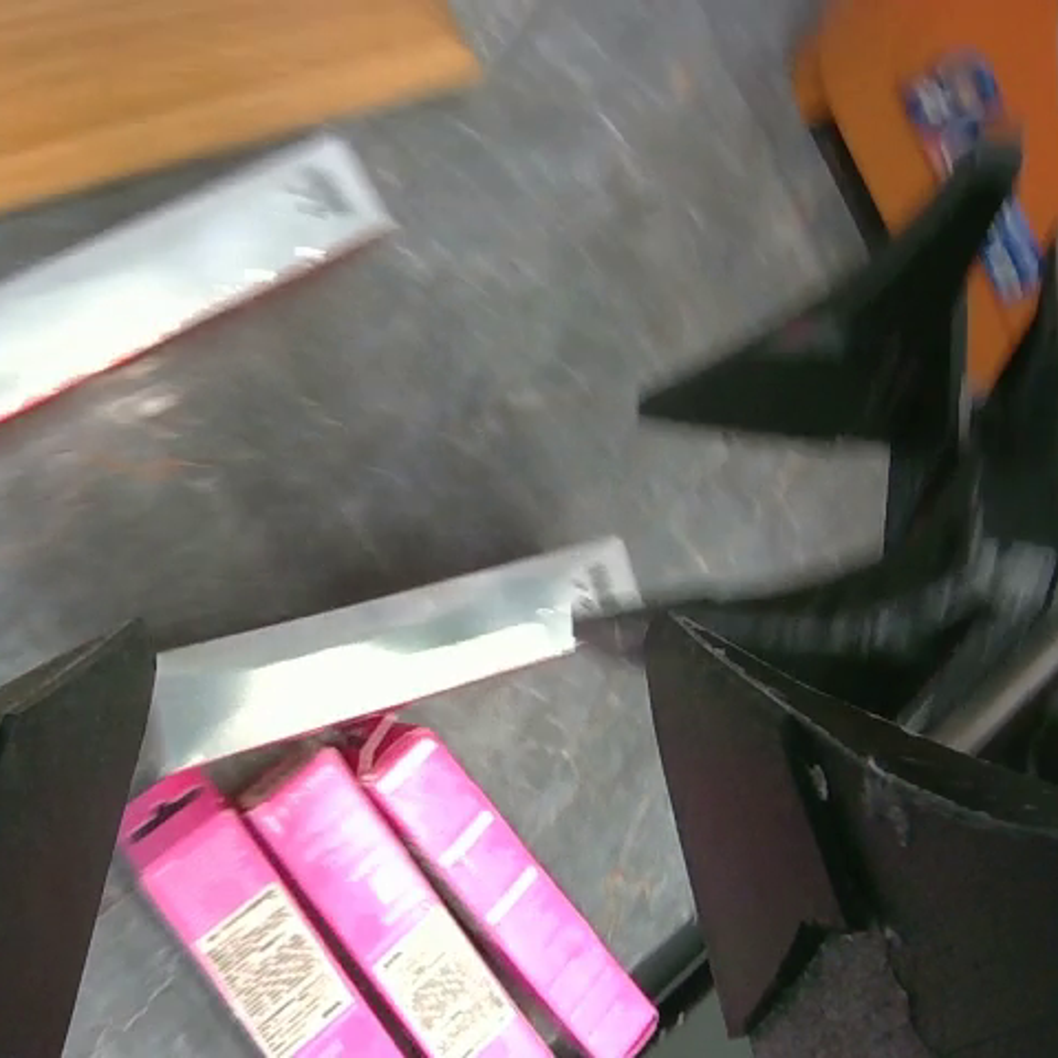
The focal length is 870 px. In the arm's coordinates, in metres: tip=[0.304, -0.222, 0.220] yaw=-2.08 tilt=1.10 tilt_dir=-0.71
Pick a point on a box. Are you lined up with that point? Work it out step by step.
Box: pixel (329, 838)
Where the gripper would land if lowered straight down: (244, 667)
Error right in the picture ~ 0.039 m
Error up in the picture ~ -0.061 m
Picture right, in the arm's axes = (cos(yaw), sin(yaw)) = (cos(-2.08), sin(-2.08)) = (-0.487, -0.873)
Picture up, in the arm's axes = (-sin(yaw), cos(yaw)) = (0.873, -0.487)
Move = error right * picture right + error up * picture up = 0.039 * (-0.487, -0.873) + (-0.061) * (0.873, -0.487) = (-0.072, -0.004) m
Target = tip + move = (0.304, -0.222) + (-0.072, -0.004) = (0.232, -0.226) m
Distance to move = sqrt((-0.072)**2 + (-0.004)**2) = 0.072 m
Lined up (within 0.02 m)? 0.072 >= 0.02, so no
